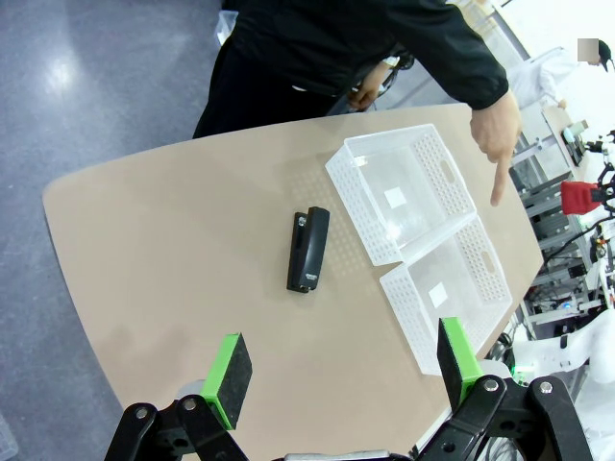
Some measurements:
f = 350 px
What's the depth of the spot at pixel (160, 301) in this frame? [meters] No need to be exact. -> 0.4 metres from the camera.
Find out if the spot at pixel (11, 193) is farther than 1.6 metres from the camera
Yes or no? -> no
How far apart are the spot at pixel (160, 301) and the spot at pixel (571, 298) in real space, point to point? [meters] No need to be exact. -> Roughly 3.0 metres in a straight line.
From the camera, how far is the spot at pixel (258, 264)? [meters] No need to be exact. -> Close to 0.5 metres.
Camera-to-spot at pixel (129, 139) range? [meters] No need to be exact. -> It's roughly 1.3 metres from the lens.
